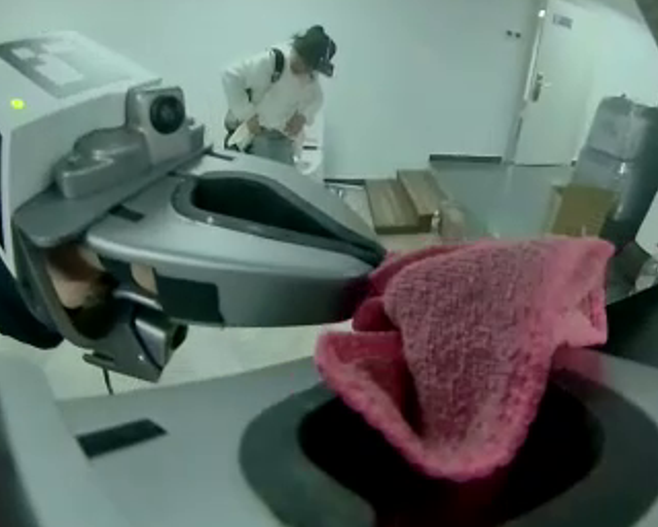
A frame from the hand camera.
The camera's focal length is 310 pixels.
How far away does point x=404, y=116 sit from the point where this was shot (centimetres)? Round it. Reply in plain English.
Relative to the camera, point x=404, y=116 sits at a depth of 290 cm.
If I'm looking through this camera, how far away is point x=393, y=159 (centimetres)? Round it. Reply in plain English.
Point x=393, y=159 lies at roughly 321 cm from the camera.
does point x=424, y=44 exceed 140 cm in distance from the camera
yes
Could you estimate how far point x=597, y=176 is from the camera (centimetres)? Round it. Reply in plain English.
The depth of point x=597, y=176 is 160 cm.
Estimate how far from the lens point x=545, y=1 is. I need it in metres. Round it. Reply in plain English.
From the viewpoint of this photo, point x=545, y=1 is 1.94 m away.
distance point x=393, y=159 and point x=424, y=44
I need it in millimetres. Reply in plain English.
distance from point x=393, y=159 to point x=424, y=44 is roughly 1265 mm
